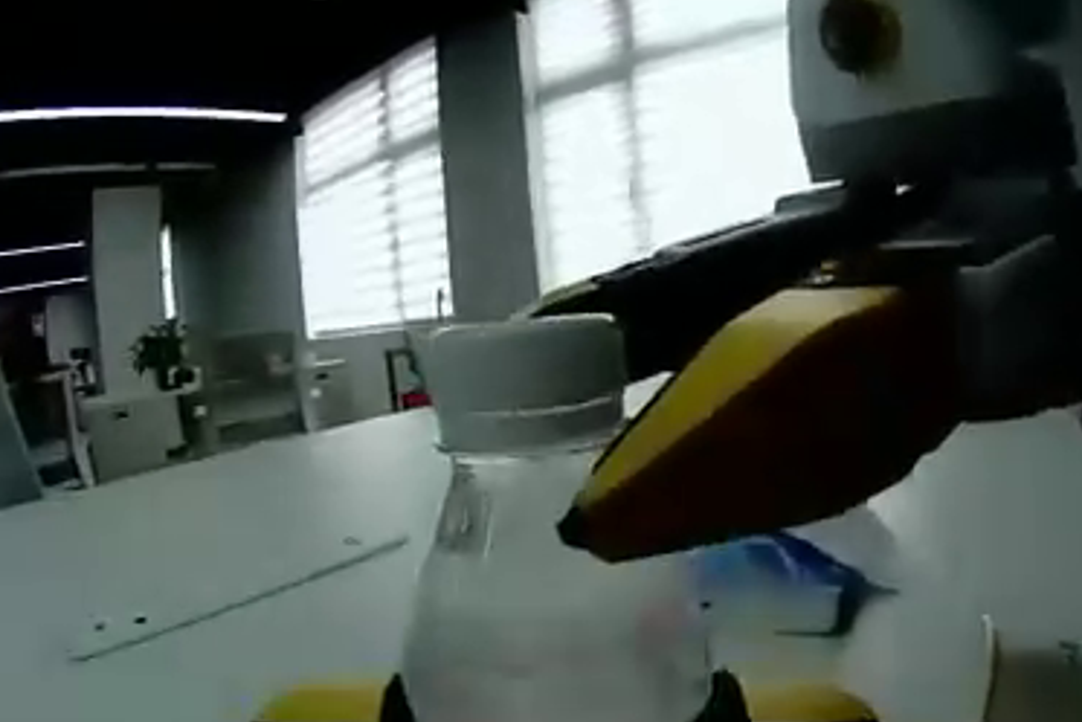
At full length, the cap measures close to 2.9 centimeters.
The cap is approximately 1.7 centimeters in width.
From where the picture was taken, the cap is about 8.2 centimeters away.
